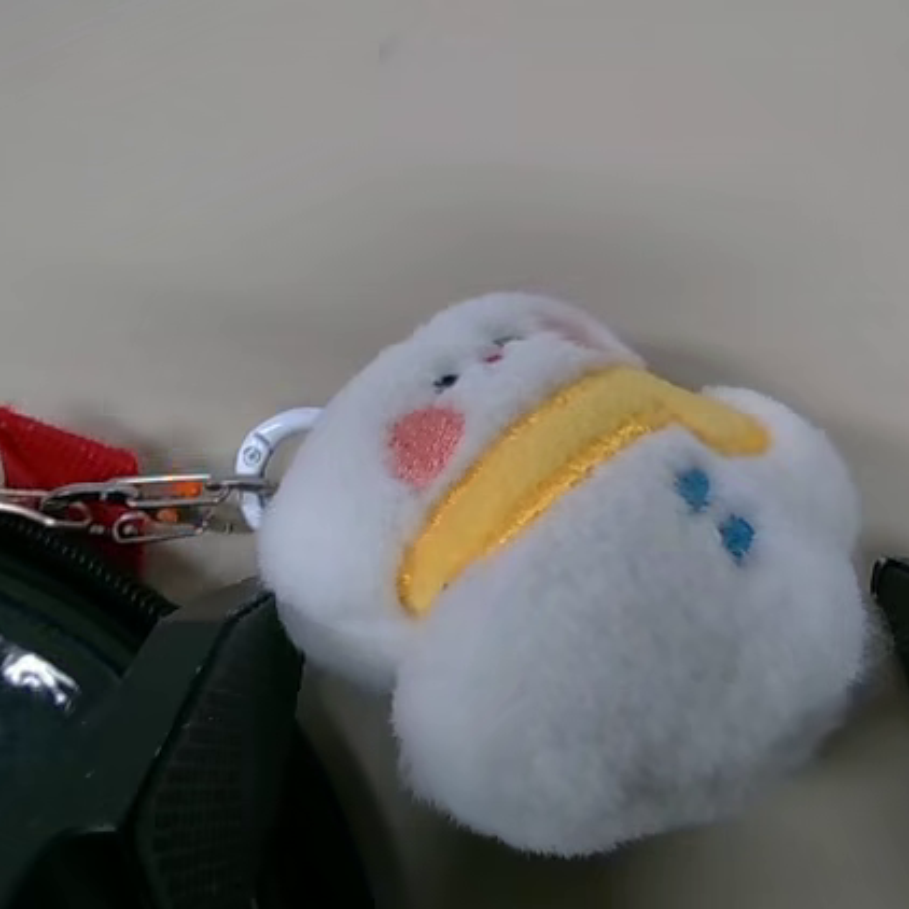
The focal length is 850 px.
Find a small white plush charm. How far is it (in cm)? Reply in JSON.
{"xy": [571, 574], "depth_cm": 7.8}
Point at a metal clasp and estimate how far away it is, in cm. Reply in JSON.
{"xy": [130, 502], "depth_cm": 11.6}
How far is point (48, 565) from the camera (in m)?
0.111
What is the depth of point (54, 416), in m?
0.128
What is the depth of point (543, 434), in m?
0.086
